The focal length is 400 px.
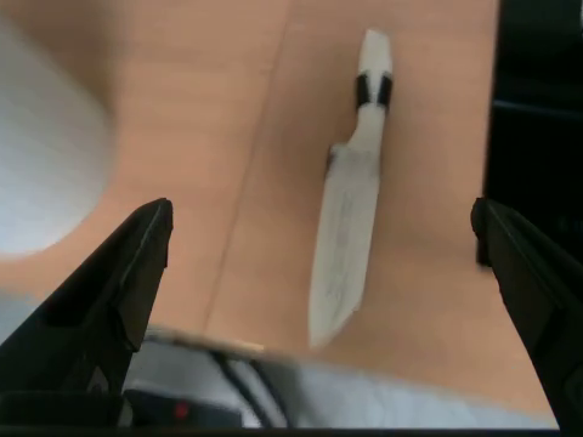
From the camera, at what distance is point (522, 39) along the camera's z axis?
1.275ft

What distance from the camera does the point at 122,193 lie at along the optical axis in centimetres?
38.1

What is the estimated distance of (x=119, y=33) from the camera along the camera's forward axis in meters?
0.443

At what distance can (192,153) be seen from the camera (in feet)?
1.277

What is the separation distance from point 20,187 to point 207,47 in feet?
0.768

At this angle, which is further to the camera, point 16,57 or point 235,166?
point 235,166

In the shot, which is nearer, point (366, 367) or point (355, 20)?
point (366, 367)

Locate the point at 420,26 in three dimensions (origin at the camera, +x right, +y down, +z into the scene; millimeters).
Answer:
(135, -201, 409)

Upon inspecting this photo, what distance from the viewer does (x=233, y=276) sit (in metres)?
0.350

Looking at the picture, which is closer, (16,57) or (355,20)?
(16,57)

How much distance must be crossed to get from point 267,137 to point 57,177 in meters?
0.185

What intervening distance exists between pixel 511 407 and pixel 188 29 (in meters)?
0.472

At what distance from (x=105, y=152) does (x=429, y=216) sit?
1.003 ft

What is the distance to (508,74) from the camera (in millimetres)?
379

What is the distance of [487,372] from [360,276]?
124 mm

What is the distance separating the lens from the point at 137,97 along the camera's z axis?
1.358 feet

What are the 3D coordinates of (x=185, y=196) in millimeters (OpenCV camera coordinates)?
(-100, -21, 376)

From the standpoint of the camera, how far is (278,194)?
1.208 ft

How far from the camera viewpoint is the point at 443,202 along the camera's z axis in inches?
13.82

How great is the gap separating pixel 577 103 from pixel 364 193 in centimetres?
22.1

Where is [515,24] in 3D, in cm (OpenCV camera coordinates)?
(22.6, -19.6, 39.4)
